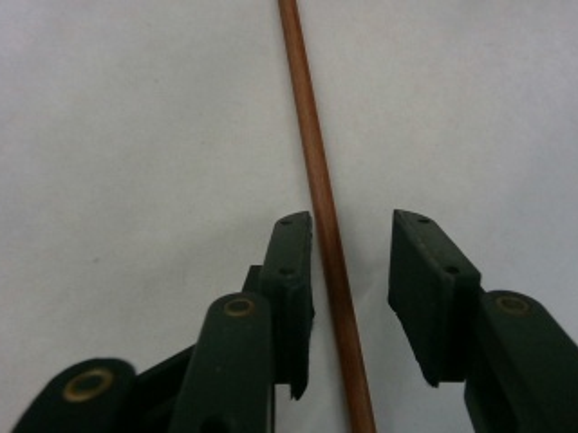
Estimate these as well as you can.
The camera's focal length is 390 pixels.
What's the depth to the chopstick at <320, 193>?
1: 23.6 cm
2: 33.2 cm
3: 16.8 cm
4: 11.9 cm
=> 4
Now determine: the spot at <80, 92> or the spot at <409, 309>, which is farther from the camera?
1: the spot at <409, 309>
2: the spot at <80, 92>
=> 2
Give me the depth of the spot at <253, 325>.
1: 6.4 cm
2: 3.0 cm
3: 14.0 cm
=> 1
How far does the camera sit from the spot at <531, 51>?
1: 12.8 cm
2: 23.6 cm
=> 1
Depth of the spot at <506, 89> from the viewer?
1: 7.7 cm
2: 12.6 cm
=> 2
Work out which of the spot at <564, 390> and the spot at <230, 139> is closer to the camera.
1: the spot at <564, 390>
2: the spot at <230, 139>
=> 1
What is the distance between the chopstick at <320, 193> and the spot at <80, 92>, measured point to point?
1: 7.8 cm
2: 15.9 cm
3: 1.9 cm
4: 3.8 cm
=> 1
